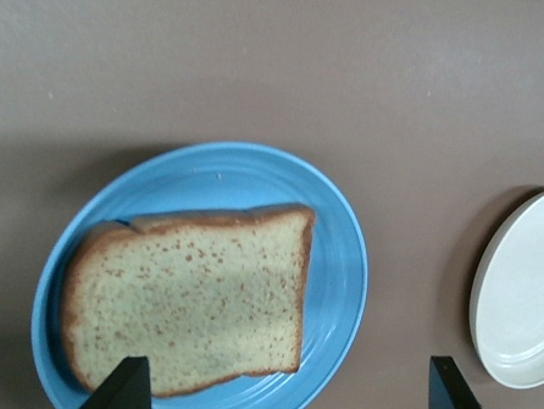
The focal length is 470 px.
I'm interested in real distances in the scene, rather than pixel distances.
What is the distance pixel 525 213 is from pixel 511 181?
34mm

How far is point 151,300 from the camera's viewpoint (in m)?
0.268

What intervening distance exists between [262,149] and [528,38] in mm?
259

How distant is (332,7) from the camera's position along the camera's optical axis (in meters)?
0.295

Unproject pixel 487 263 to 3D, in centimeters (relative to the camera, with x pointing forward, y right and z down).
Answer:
(37.7, 17.8, 4.9)

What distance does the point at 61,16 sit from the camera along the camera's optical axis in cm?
24.3

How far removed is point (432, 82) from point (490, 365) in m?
0.263

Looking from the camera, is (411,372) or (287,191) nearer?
(287,191)

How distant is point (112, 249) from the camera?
25.6 centimetres

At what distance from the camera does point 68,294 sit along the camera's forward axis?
25.3 cm

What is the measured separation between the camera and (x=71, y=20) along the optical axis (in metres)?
0.245

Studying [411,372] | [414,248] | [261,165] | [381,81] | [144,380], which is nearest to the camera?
[144,380]

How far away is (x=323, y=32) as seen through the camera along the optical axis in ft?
0.974

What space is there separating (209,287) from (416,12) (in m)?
0.232

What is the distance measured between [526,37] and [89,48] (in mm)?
329

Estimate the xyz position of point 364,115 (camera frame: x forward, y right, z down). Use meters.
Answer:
(0.322, 0.064, -0.062)

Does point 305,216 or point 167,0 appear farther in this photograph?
point 305,216

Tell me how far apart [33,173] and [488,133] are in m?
0.325

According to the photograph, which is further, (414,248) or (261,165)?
(414,248)

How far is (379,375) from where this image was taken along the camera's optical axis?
38.5cm

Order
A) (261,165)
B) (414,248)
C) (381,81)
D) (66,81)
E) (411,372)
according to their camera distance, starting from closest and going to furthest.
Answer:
(66,81), (261,165), (381,81), (414,248), (411,372)

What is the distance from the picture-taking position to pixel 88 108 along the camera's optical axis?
257 millimetres

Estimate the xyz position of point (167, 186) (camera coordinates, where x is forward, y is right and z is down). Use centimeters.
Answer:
(26.6, -5.6, -1.0)
